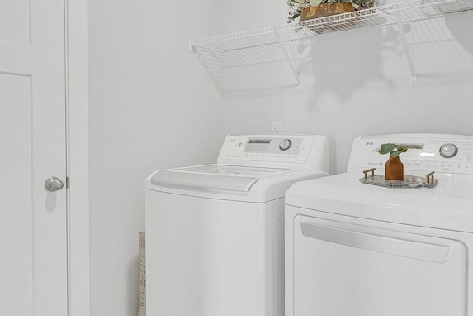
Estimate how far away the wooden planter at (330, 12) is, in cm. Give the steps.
Edges: (300, 15), (352, 5)
Physical size ≈ 24.7 cm
Size in pixels = √((352 − 300)² + (15 − 5)²) = 53 px
Focal length ≈ 420 px
Depth = focal length × physical size ÷ size in pixels = 420 × 24.7 ÷ 53 = 195.7 cm
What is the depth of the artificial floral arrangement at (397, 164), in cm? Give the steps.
Edges: (378, 148), (422, 148)
Physical size ≈ 16.8 cm
Size in pixels = 422 − 378 = 44 px
Depth = focal length × physical size ÷ size in pixels = 420 × 16.8 ÷ 44 = 160.4 cm
